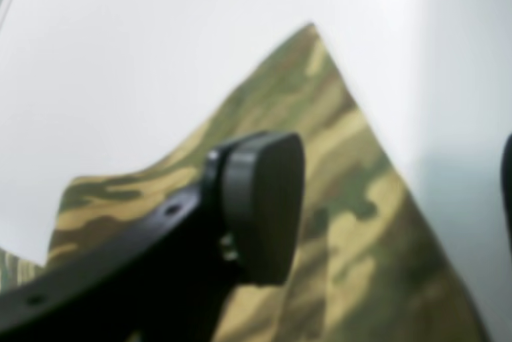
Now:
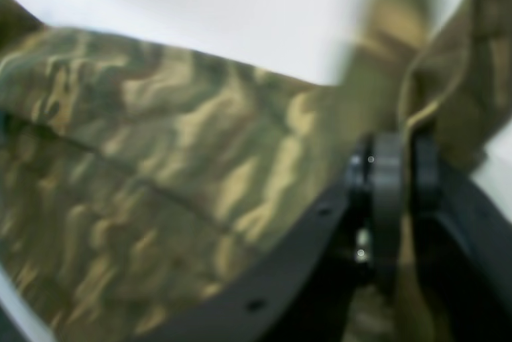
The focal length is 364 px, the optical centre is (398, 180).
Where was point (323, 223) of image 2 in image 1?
on the gripper
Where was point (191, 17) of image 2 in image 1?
[24, 218]
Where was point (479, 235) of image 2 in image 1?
on the gripper
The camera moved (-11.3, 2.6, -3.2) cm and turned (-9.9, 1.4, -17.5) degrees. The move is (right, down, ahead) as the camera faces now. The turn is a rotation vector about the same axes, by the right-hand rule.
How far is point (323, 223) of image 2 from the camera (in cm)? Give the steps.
Same point in image 1: it moves with the camera, so can't triangulate
Depth ≈ 8.2 cm
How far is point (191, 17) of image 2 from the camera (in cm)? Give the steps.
Same point in image 1: (24, 218)
Lens distortion: too large to triangulate
Depth ≈ 29.3 cm
